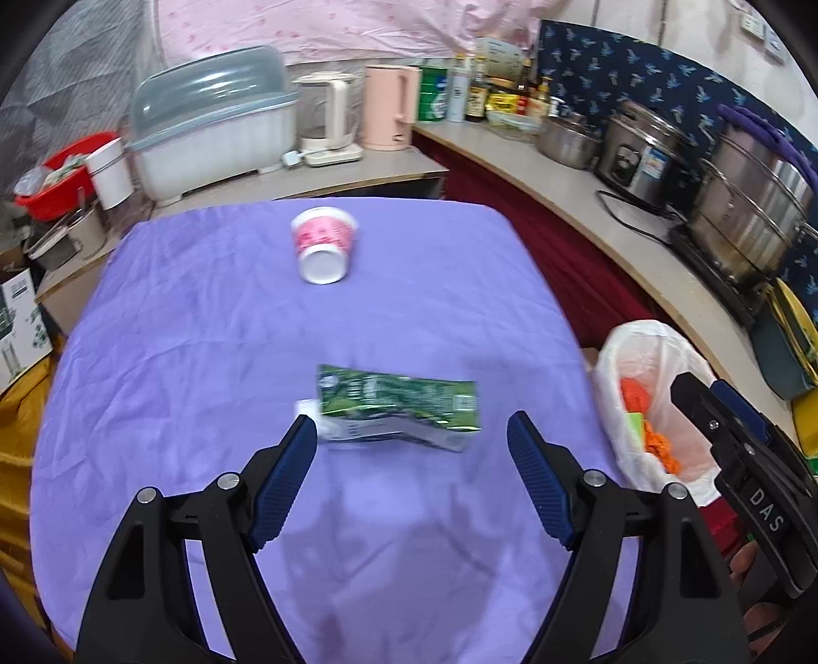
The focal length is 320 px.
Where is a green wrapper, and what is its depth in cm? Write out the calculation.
Pixel: (398, 406)
Edges: (316, 402), (479, 415)
Apparent span = √((479 − 316)² + (415 − 402)²) = 164 px
True span ≈ 11.6 cm
Depth = focal length × true span ÷ apparent span = 320 × 11.6 ÷ 164 = 22.6 cm
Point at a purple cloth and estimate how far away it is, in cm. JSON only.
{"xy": [205, 358], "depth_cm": 26.7}
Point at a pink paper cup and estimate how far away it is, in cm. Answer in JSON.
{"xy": [324, 244], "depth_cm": 32.2}
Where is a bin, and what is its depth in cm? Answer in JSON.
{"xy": [639, 358], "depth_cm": 38.3}
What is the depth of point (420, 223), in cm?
45.8
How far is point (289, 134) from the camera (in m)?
0.568
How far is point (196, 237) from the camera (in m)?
0.380
